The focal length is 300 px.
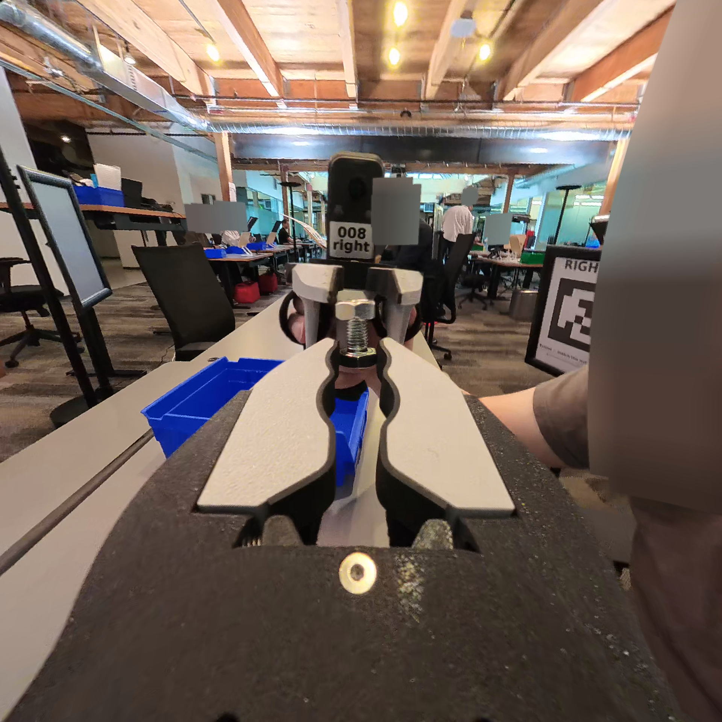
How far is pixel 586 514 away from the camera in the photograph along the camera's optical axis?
20.55 inches

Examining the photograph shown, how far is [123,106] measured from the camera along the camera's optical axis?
4926mm

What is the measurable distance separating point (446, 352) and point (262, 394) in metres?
2.78

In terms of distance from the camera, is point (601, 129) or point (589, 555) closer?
point (589, 555)

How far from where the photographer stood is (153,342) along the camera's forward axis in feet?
9.91

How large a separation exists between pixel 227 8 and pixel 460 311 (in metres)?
4.28

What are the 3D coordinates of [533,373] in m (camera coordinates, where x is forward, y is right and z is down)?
(2.530, 1.443, 0.102)

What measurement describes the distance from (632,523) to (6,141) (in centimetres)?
658.9

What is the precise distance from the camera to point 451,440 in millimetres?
79

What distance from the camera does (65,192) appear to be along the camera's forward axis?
31.35 inches

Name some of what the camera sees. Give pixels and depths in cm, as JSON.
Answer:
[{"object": "grey table", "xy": [78, 461], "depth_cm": 46.3}, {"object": "black chair", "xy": [187, 297], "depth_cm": 137.3}, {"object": "blue bin", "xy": [219, 394], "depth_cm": 57.8}, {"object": "silver hex bolt", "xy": [357, 334], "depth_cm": 12.9}, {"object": "nut", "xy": [357, 356], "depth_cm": 13.0}]

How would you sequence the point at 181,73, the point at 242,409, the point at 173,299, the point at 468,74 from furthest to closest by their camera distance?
the point at 468,74 → the point at 181,73 → the point at 173,299 → the point at 242,409

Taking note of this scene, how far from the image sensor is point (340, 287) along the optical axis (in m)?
0.20

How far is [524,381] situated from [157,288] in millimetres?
2444

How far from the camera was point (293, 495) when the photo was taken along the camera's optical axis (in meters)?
0.07

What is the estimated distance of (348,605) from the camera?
4.6 centimetres

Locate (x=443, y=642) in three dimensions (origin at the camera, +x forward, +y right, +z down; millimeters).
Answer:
(42, 12, 39)

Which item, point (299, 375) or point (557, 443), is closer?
point (299, 375)
